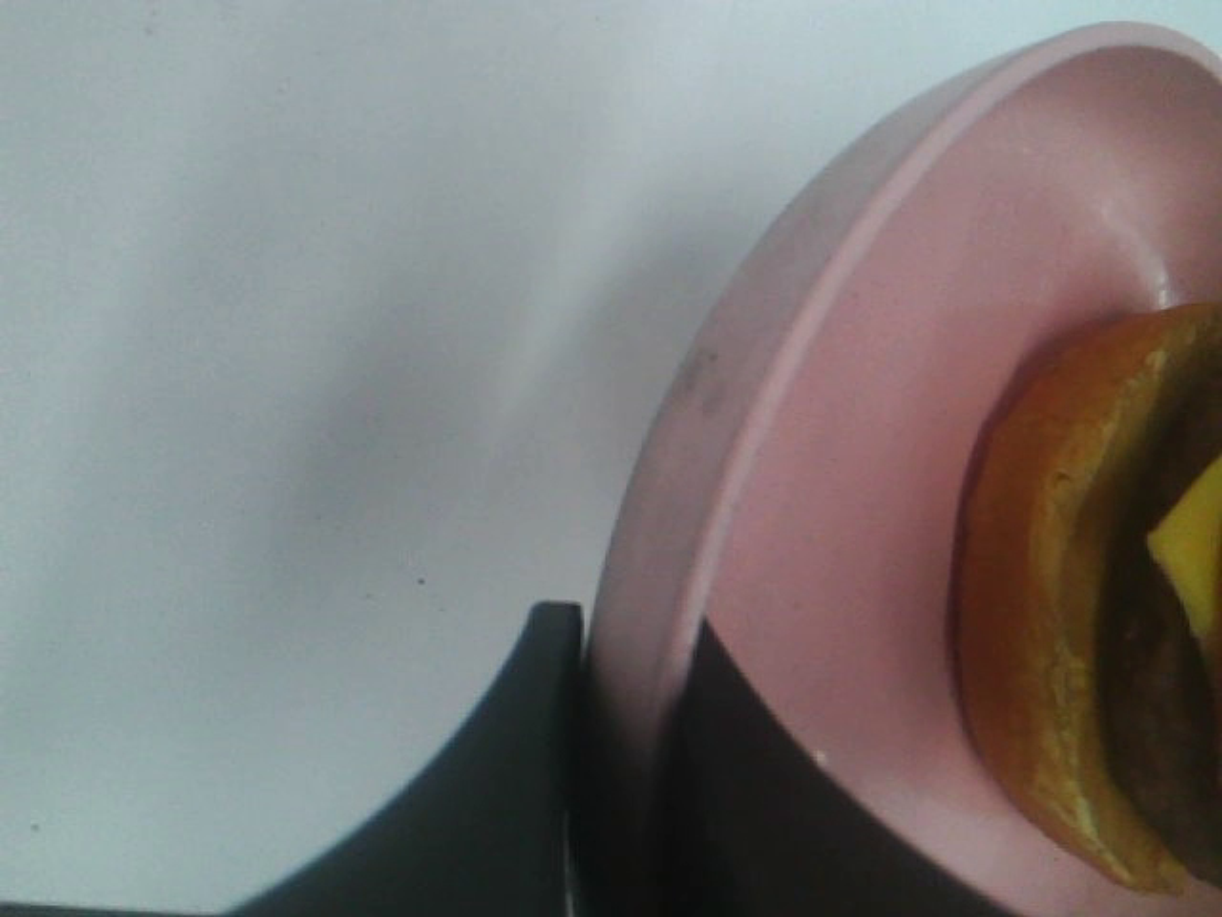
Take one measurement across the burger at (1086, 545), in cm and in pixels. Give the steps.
Physical size ≈ 8.3 cm
Edge pixels: (1086, 335), (1086, 860)
Size in the image = 860 - 335 = 525 px
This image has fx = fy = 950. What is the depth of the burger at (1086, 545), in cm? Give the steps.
Depth = focal length × physical size / size in the image = 950 × 8.3 / 525 = 15.0 cm
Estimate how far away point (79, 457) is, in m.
0.184
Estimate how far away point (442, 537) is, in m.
0.222
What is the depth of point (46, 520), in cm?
18.2
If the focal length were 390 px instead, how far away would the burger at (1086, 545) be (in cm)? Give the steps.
Depth = focal length × physical size / size in the image = 390 × 8.3 / 525 = 6.2 cm
